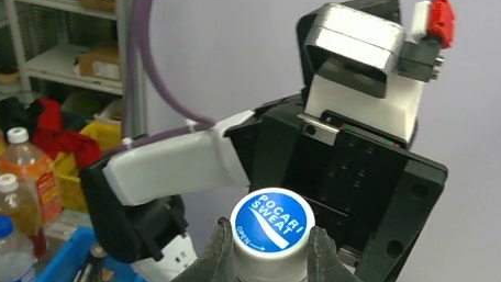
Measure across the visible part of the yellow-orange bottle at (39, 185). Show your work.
Real size ~ 16.5 cm
Endpoints: (7, 146), (60, 210)
Size in the image = sqrt((60 - 7)**2 + (210 - 146)**2) = 83 px
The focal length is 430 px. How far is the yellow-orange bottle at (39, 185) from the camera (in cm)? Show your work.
Distance from the camera = focal length * real size / size in the image = 430 * 16.5 / 83 = 85.5 cm
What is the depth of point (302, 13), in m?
0.59
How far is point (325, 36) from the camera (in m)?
0.19
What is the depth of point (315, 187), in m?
0.25
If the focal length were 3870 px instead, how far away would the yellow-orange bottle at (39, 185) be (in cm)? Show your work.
Distance from the camera = focal length * real size / size in the image = 3870 * 16.5 / 83 = 769.3 cm
